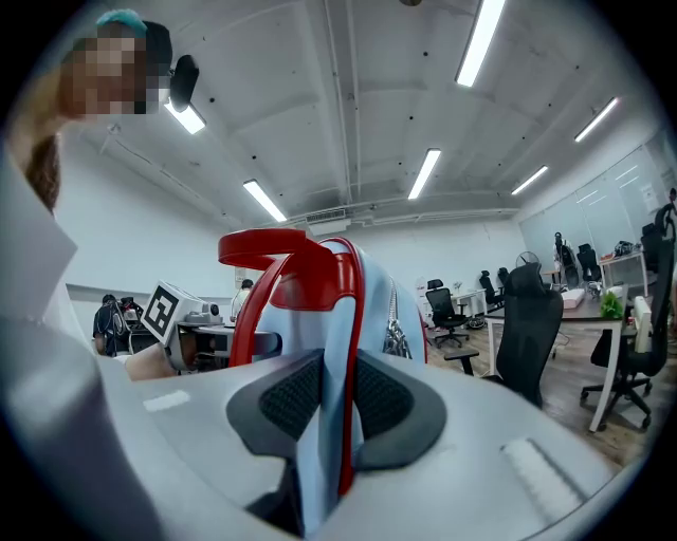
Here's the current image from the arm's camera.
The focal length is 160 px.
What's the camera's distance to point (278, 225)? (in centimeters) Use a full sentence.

Point (278, 225) lies at roughly 379.0 cm from the camera.

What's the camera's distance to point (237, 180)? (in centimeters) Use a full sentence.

Point (237, 180) lies at roughly 230.6 cm from the camera.

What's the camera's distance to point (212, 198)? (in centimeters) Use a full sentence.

Point (212, 198) lies at roughly 231.6 cm from the camera.

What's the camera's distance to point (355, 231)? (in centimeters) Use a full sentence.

Point (355, 231) lies at roughly 424.6 cm from the camera.

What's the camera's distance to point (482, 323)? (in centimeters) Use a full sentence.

Point (482, 323) lies at roughly 269.4 cm from the camera.

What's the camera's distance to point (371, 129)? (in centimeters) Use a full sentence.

Point (371, 129) lies at roughly 210.5 cm from the camera.

